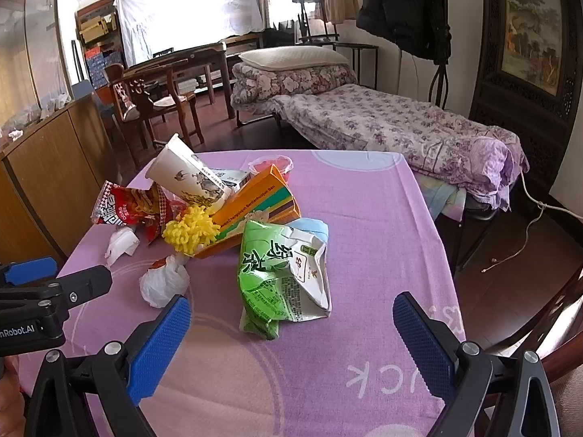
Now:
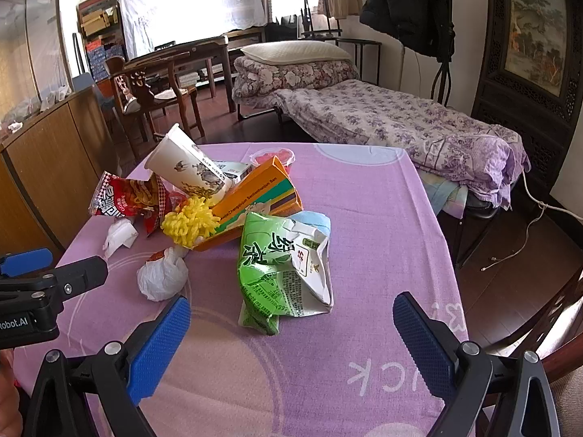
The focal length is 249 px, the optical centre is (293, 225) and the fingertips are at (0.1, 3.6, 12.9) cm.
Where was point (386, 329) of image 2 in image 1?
[384, 333]
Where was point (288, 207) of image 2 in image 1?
[286, 215]
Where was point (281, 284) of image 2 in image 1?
[280, 290]
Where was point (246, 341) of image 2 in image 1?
[247, 346]
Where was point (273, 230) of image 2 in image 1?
[272, 238]
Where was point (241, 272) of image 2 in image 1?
[240, 279]
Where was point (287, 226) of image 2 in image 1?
[286, 233]
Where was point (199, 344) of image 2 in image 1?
[202, 350]
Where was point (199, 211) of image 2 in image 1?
[199, 219]
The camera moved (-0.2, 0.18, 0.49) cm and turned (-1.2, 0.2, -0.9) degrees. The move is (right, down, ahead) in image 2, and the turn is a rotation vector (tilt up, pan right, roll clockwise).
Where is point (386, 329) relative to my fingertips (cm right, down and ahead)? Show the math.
Match in image 1: (384, 333)
Lens distortion: too large to triangulate
Estimated depth ≈ 17.0 cm
Right of the camera ≈ 7.2 cm
Down from the camera ≈ 8.0 cm
Offset = (right, down, depth) − fingertips = (7.2, 8.0, 17.0) − (0.1, 3.6, 12.9) = (7.1, 4.4, 4.1) cm
Would closing now pinch that exact spot? no
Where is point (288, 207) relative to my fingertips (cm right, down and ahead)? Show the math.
Match in image 1: (286, 215)
Lens distortion: small
Corrected for the turn = (286, 215) rotated by (1.2, -0.2, 0.9) degrees = (285, 210)
Disparity in x = 285 − 288 = -3 px, too small to triangulate
Estimated depth ≈ 20.8 cm
Right of the camera = (x − centre x) × depth ÷ focal length = (288 − 293) × 20.8 ÷ 249 = -0.4 cm
Down from the camera = (y − centre y) × depth ÷ focal length = (207 − 225) × 20.8 ÷ 249 = -1.5 cm
Offset = (right, down, depth) − fingertips = (-0.4, -1.5, 20.8) − (0.1, 3.6, 12.9) = (-0.5, -5.1, 7.9) cm
Would closing now pinch that exact spot? no
